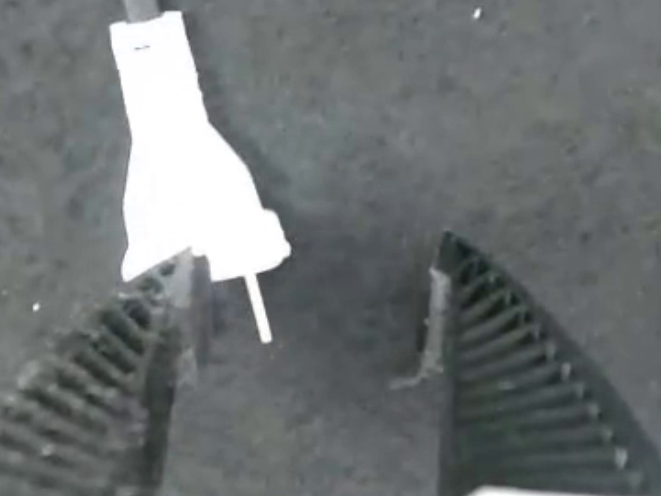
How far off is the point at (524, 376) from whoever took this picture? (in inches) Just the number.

4.0

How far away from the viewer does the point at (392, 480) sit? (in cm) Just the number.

15.4

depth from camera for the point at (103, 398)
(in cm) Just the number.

9.7

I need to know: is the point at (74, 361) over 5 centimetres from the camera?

Yes.

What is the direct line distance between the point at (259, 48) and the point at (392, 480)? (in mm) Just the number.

83

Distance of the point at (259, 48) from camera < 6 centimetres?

No.

